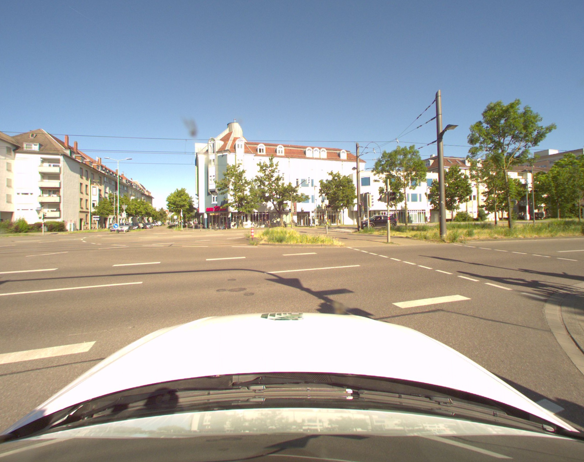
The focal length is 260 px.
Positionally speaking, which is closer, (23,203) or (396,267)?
(396,267)

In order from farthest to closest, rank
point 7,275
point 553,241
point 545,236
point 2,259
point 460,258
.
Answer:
point 545,236 > point 553,241 > point 2,259 > point 460,258 > point 7,275

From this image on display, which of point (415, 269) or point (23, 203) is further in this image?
point (23, 203)

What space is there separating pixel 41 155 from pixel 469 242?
62.4 m

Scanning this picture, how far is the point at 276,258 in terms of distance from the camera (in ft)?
31.6

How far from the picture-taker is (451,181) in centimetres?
4338

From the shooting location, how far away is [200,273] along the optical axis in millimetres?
7088

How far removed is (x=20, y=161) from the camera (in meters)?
41.6

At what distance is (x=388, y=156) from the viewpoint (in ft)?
81.8

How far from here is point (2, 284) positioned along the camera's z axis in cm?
599

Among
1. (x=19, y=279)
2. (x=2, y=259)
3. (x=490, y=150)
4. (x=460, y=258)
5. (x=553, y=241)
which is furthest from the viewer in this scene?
(x=490, y=150)

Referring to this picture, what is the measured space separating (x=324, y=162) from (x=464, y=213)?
113ft

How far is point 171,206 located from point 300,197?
31.1 meters

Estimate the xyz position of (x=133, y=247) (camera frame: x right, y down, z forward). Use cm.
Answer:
(-905, 90, 1423)

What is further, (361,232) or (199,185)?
(199,185)

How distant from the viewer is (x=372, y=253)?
10695mm

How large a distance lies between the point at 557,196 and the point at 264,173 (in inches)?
2034

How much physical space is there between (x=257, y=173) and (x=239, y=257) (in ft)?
136

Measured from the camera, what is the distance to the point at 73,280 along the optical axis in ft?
21.1

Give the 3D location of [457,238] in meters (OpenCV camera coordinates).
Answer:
(8.69, 0.33, 14.22)

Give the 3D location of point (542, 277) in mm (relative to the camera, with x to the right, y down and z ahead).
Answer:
(6061, 1081, 6694)

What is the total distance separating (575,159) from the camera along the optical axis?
197 feet

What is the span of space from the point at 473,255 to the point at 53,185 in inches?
2353
